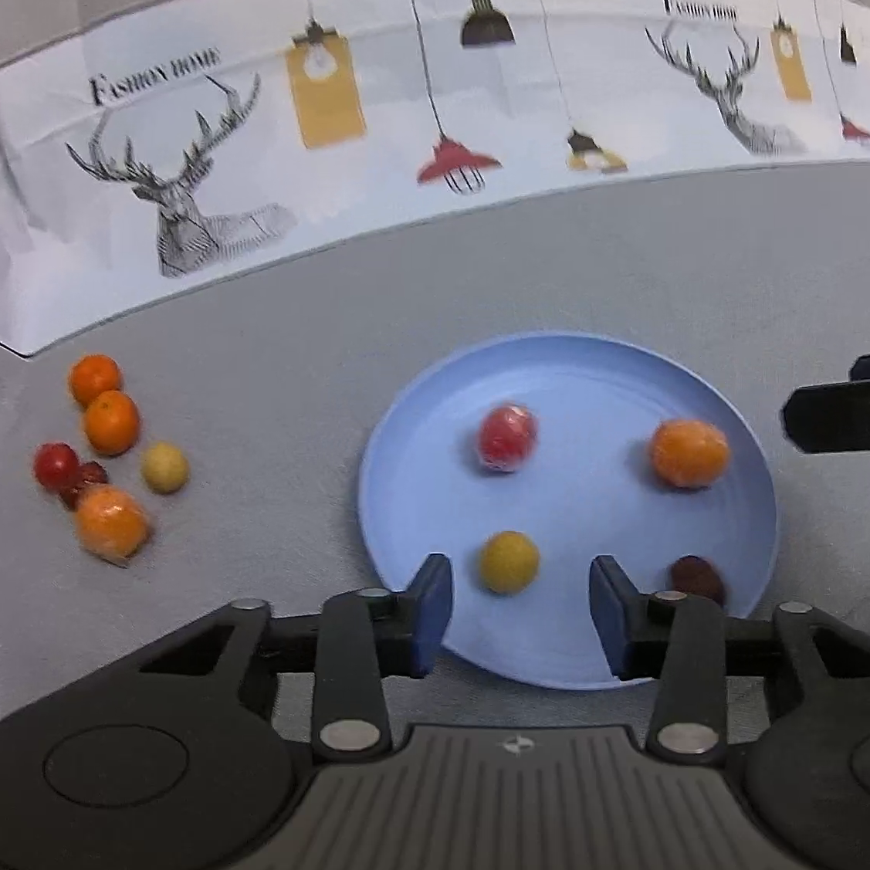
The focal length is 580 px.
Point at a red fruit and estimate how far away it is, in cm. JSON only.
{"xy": [57, 462], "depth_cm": 25.0}
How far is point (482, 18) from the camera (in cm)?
46.0
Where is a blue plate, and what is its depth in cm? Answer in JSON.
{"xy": [588, 497], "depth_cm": 28.1}
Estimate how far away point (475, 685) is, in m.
0.22
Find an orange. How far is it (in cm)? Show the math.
Position in the image: (692, 451)
Edges: (689, 419), (689, 488)
Apparent span = 488 - 419 = 69 px
Physical span ≈ 3.4 cm
Distance from the camera = focal length × physical span / apparent span = 580 × 3.4 / 69 = 28.6 cm
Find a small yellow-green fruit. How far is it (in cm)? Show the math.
Position in the image: (511, 556)
Edges: (509, 531), (509, 594)
Apparent span = 594 - 531 = 63 px
Physical span ≈ 2.7 cm
Distance from the camera = focal length × physical span / apparent span = 580 × 2.7 / 63 = 24.9 cm
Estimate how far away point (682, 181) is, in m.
0.51
